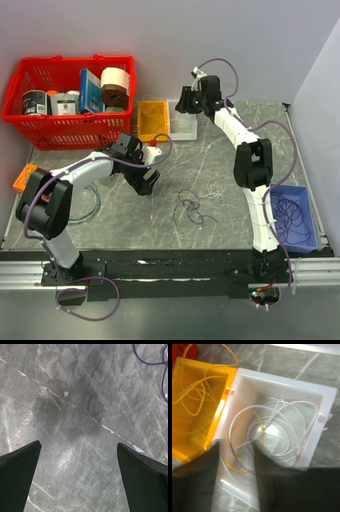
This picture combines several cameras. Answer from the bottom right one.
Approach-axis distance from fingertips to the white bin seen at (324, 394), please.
1.7 in

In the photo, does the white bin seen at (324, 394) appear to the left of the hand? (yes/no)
no

